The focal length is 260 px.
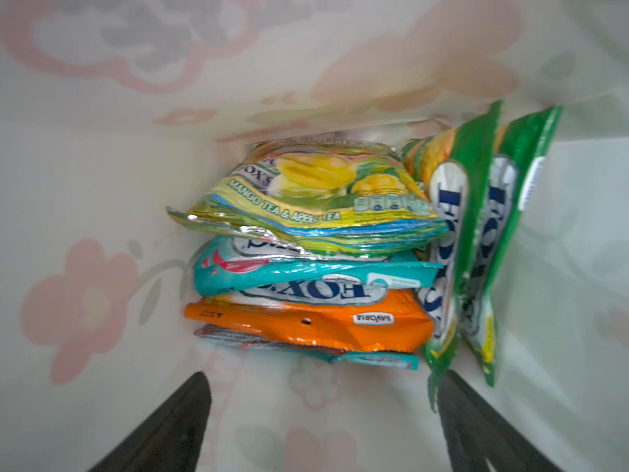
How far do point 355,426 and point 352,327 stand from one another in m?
0.05

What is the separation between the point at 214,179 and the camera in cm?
18.2

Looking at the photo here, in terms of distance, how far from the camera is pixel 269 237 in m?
0.15

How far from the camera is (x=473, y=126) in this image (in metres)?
0.13

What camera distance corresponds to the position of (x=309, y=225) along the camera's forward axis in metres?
0.15

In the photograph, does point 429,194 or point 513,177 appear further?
point 429,194

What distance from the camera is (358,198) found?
153 millimetres

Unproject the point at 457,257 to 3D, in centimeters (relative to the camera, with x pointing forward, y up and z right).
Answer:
(13.8, -1.1, 7.7)

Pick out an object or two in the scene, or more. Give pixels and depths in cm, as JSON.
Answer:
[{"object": "snacks", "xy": [311, 252], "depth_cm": 14.7}]

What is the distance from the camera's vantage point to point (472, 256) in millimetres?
128

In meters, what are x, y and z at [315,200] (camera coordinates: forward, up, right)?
(0.161, 0.020, 0.001)

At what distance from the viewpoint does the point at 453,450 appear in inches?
3.23

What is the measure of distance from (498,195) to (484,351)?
0.294 ft

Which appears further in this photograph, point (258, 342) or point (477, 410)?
point (258, 342)

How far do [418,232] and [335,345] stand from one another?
74mm

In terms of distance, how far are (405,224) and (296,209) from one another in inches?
2.50

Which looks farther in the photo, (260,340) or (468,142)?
(260,340)

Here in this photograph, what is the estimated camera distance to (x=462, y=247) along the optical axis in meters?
0.13
